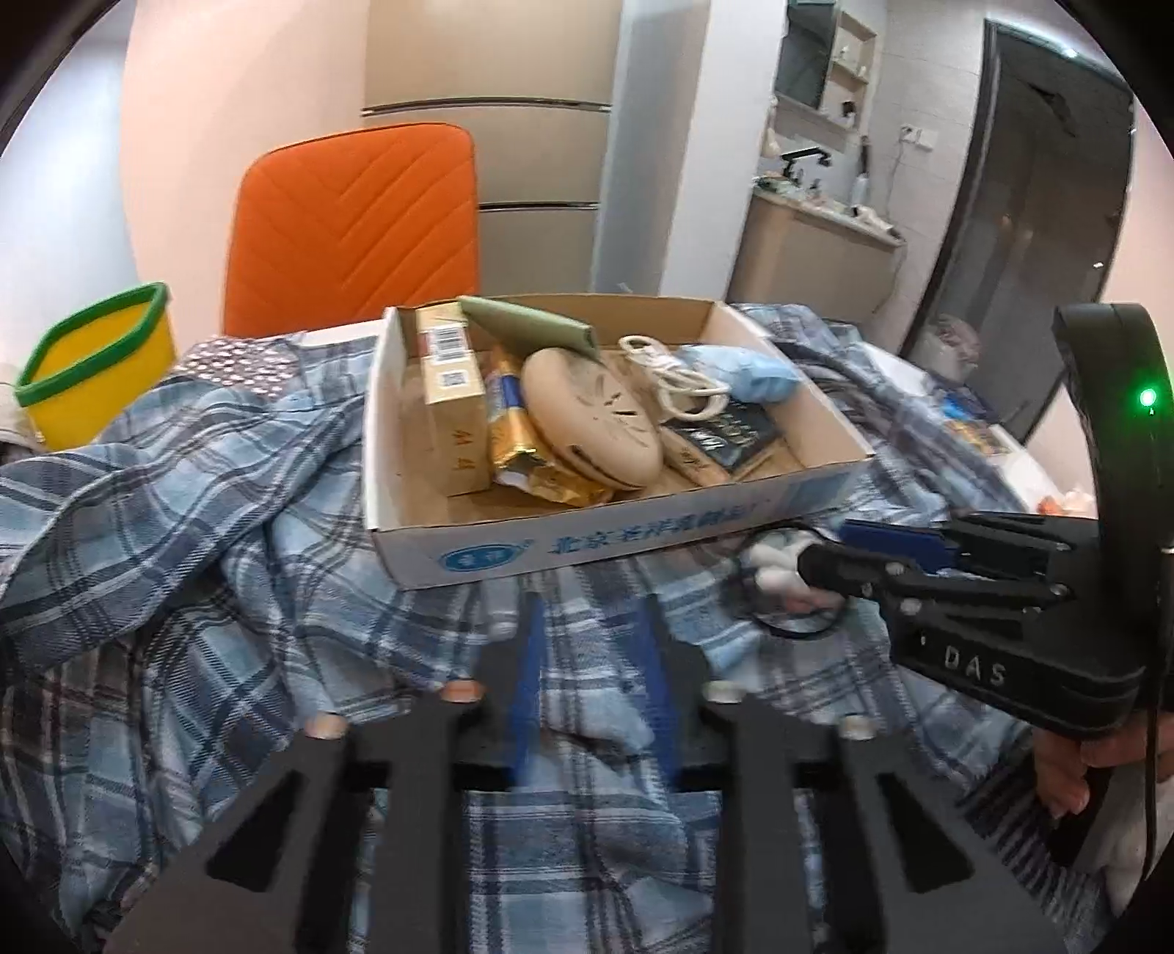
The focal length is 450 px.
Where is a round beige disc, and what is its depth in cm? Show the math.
Location: (593, 422)
Edge pixels: (537, 352), (644, 487)
Size in pixels = √((644 - 537)² + (487 - 352)²) = 172 px
True size ≈ 7.6 cm
Depth = focal length · true size / size in pixels = 450 · 7.6 / 172 = 19.9 cm
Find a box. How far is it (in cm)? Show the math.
Location: (454, 389)
Edge pixels: (424, 401), (485, 395)
Size in pixels = √((485 - 424)² + (401 - 395)²) = 61 px
True size ≈ 2.4 cm
Depth = focal length · true size / size in pixels = 450 · 2.4 / 61 = 17.7 cm
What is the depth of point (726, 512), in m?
0.188
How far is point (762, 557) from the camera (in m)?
0.181
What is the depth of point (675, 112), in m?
0.867
